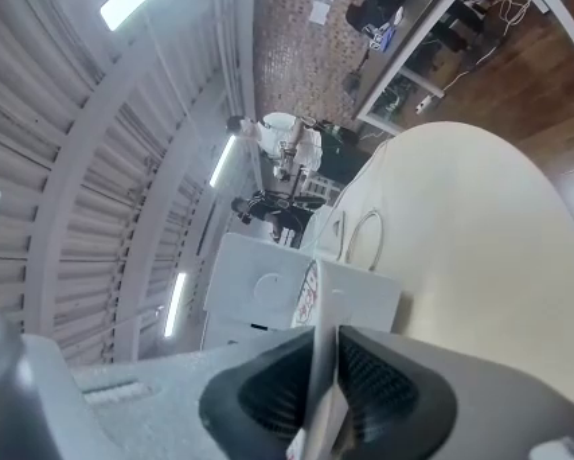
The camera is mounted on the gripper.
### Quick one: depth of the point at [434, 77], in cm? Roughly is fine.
It's about 129 cm away.

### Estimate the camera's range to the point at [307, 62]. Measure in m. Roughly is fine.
It's roughly 2.45 m from the lens.

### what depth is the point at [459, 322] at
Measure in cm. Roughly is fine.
Its depth is about 15 cm.

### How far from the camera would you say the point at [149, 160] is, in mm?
Its depth is about 2411 mm.

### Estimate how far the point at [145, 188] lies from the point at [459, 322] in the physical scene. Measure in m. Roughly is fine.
Roughly 3.21 m.

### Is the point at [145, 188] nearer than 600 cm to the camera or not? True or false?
true

